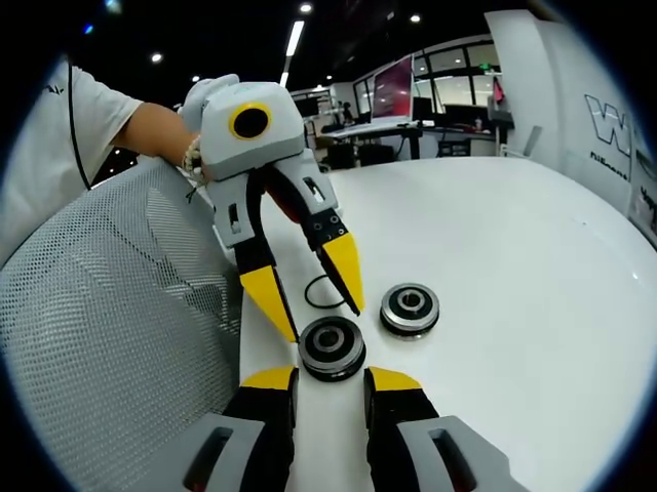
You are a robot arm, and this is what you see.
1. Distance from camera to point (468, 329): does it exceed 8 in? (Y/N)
N
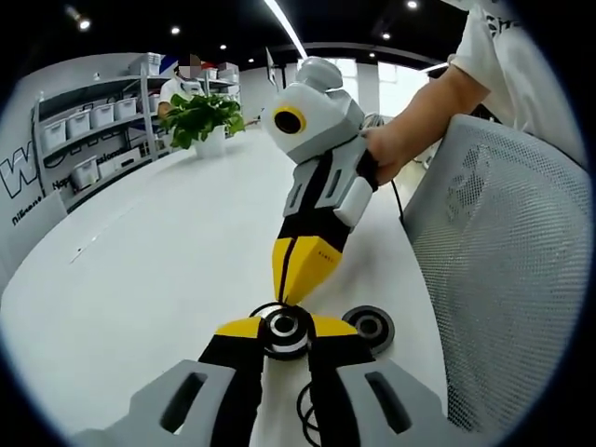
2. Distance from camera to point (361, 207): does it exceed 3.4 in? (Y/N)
Y
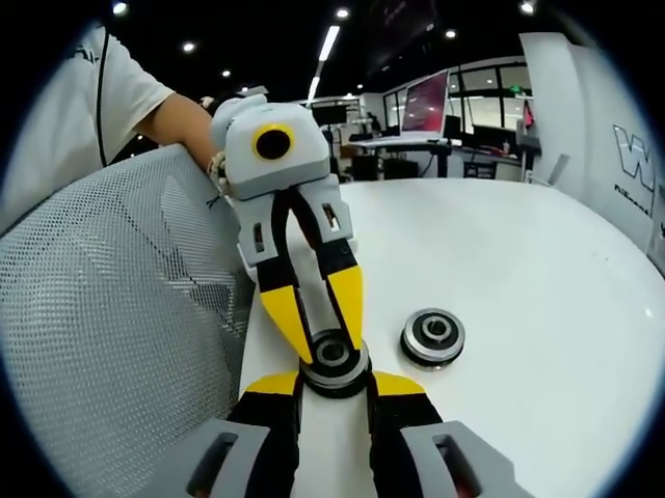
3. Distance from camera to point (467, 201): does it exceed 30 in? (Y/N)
N
